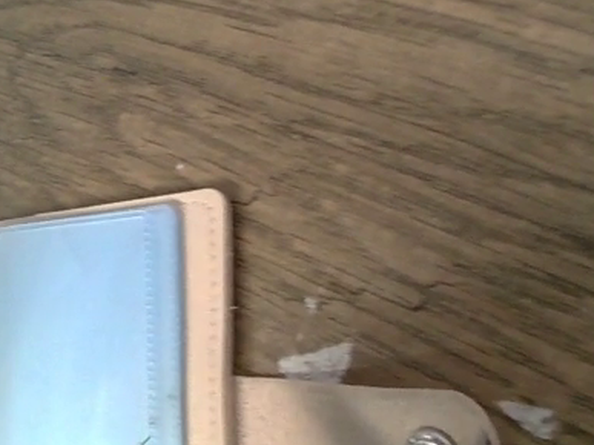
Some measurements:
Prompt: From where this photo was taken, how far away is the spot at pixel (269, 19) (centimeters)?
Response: Approximately 14.3 cm.

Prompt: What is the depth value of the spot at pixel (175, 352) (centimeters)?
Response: Approximately 13.2 cm.

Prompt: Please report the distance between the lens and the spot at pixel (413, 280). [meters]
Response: Approximately 0.119 m.

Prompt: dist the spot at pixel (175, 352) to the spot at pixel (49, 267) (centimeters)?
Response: Approximately 4.2 cm.

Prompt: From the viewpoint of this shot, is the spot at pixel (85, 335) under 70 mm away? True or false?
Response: False.

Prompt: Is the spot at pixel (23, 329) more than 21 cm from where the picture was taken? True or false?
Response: False.

